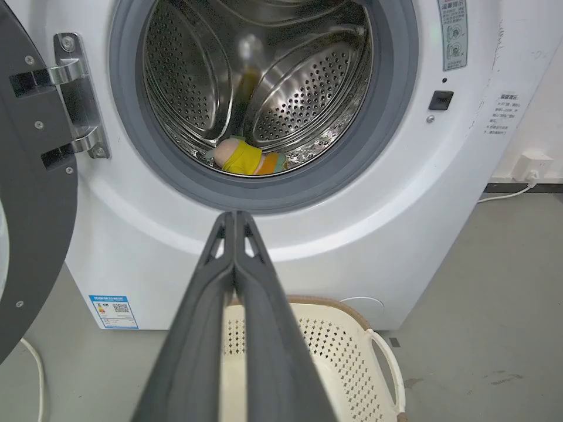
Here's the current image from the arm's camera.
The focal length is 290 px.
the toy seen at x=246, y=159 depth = 55.0 centimetres
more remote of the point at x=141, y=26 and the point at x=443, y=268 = the point at x=443, y=268
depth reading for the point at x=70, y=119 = 29.9 centimetres
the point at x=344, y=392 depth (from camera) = 53.0 centimetres
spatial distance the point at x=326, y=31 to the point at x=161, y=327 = 70.1 centimetres
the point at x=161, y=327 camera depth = 54.3 centimetres
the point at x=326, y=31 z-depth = 60.6 centimetres
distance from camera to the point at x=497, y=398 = 57.1 centimetres
